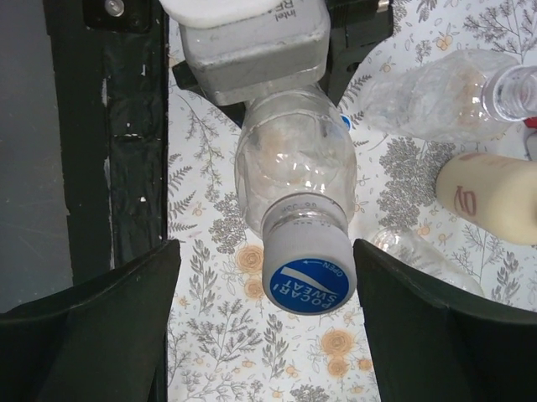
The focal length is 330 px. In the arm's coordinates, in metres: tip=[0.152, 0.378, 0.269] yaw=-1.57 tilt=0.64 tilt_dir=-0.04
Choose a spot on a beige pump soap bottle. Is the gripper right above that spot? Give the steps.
Beige pump soap bottle: pixel (489, 188)
Going straight down, the gripper lands at: (265, 246)
Offset right in the picture ≈ 0.208 m
Offset up in the picture ≈ -0.003 m
Picture right, in the arm's axes = (cos(yaw), sin(yaw)) = (cos(-1.57), sin(-1.57)) = (0.001, -1.000)
Picture up, in the arm's axes = (-sin(yaw), cos(yaw)) = (1.000, 0.001)
Move = offset right * picture right + offset up * picture up = 0.208 * (0.001, -1.000) + (-0.003) * (1.000, 0.001) = (-0.003, -0.208) m
Goal = tip + move = (0.152, 0.378) + (-0.003, -0.208) = (0.149, 0.170) m
Length of the move = sqrt((-0.003)^2 + (-0.208)^2) = 0.208 m
Lined up (within 0.02 m)? 0.208 >= 0.02, so no
